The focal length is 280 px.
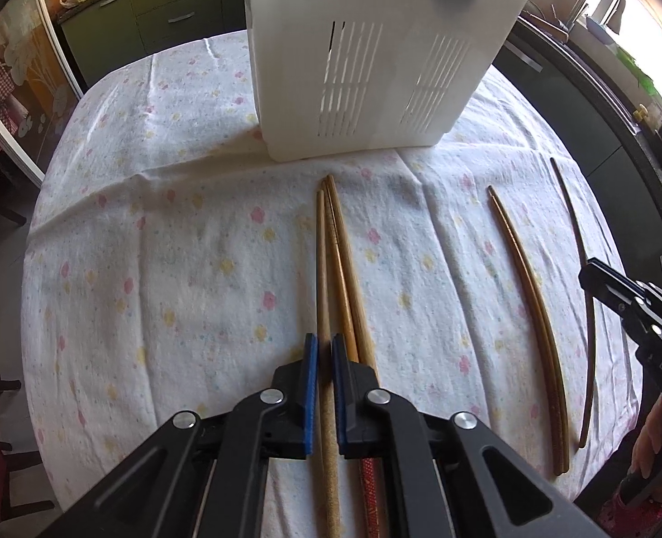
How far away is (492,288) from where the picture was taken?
0.517ft

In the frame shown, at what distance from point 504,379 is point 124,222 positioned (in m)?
0.259

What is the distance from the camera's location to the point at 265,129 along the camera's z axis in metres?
0.139

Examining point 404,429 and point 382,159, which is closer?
point 404,429

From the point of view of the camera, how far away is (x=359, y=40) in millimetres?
94

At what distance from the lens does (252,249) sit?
0.146 meters

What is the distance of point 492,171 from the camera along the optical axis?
0.192m

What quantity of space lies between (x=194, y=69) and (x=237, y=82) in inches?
2.57

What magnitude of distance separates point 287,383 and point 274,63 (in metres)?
0.131

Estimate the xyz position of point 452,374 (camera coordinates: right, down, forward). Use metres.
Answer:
(0.068, 0.058, 0.136)

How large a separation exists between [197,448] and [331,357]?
0.072 m

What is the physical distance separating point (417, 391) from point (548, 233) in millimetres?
177

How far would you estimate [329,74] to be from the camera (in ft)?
0.363

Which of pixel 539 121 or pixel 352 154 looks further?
pixel 539 121

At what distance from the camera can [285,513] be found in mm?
100

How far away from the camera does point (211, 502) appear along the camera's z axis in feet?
0.125

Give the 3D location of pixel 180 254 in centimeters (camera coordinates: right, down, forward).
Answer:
(-8.4, -0.8, 14.0)

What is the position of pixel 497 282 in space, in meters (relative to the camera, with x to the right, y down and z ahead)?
(0.109, 0.008, 0.159)

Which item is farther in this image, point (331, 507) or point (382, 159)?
point (382, 159)

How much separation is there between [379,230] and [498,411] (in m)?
0.134

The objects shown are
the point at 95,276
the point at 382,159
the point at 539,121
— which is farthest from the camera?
the point at 539,121

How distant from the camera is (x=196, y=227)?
5.76 inches

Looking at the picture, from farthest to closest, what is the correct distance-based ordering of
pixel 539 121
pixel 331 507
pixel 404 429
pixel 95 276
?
pixel 539 121, pixel 95 276, pixel 331 507, pixel 404 429
